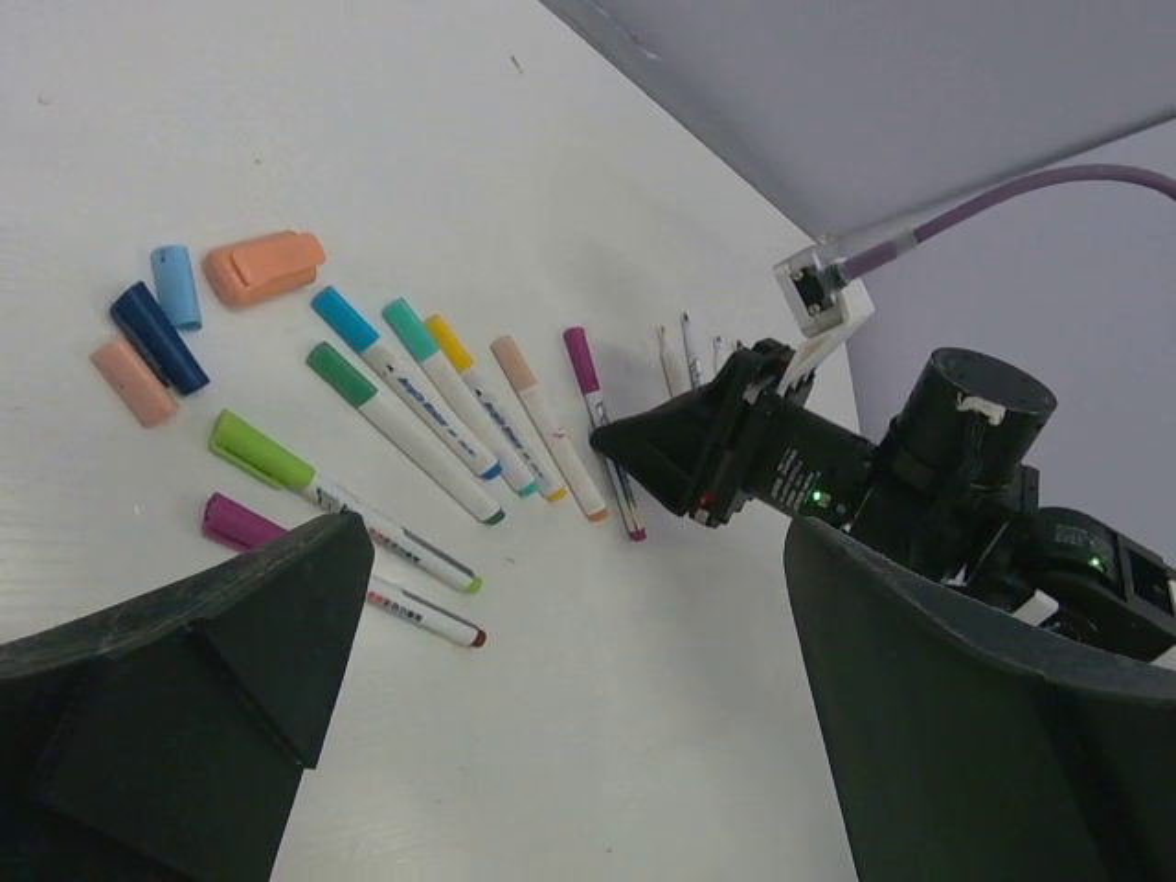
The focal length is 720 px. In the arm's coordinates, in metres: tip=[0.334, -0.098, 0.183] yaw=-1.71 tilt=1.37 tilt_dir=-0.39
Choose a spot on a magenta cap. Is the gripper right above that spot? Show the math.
Magenta cap: at (239, 528)
Where the gripper would land: (203, 601)
Offset right in the image ≈ 0.004 m
Offset up in the image ≈ 0.027 m
Image right, in the arm's axes = (cos(yaw), sin(yaw)) = (cos(-1.71), sin(-1.71)) = (-0.139, -0.990)
Image up, in the arm's axes = (-sin(yaw), cos(yaw)) = (0.990, -0.139)
Move = offset right × image right + offset up × image up = 0.004 × (-0.139, -0.990) + 0.027 × (0.990, -0.139) = (0.026, -0.008) m
New position = tip + move = (0.334, -0.098) + (0.026, -0.008) = (0.360, -0.106) m
Distance to move = √(0.026² + (-0.008)²) = 0.027 m
Lined up (within 0.02 m)? 0.027 ≥ 0.02, so no
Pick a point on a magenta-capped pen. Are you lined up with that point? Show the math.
Magenta-capped pen: at (574, 339)
Where the gripper would land: (203, 601)
Offset right in the image ≈ 0.186 m
Offset up in the image ≈ 0.185 m
Image right, in the arm's axes = (cos(yaw), sin(yaw)) = (cos(-1.71), sin(-1.71)) = (-0.139, -0.990)
Image up, in the arm's axes = (-sin(yaw), cos(yaw)) = (0.990, -0.139)
Move = offset right × image right + offset up × image up = 0.186 × (-0.139, -0.990) + 0.185 × (0.990, -0.139) = (0.157, -0.210) m
New position = tip + move = (0.334, -0.098) + (0.157, -0.210) = (0.491, -0.308) m
Distance to move = √(0.157² + (-0.210)²) = 0.262 m
Lined up (within 0.02 m)? 0.262 ≥ 0.02, so no
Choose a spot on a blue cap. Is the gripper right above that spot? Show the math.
Blue cap: at (327, 302)
Where the gripper would land: (203, 601)
Offset right in the image ≈ 0.023 m
Offset up in the image ≈ 0.131 m
Image right, in the arm's axes = (cos(yaw), sin(yaw)) = (cos(-1.71), sin(-1.71)) = (-0.139, -0.990)
Image up, in the arm's axes = (-sin(yaw), cos(yaw)) = (0.990, -0.139)
Move = offset right × image right + offset up × image up = 0.023 × (-0.139, -0.990) + 0.131 × (0.990, -0.139) = (0.126, -0.041) m
New position = tip + move = (0.334, -0.098) + (0.126, -0.041) = (0.460, -0.139) m
Distance to move = √(0.126² + (-0.041)²) = 0.133 m
Lined up (within 0.02 m)? 0.133 ≥ 0.02, so no
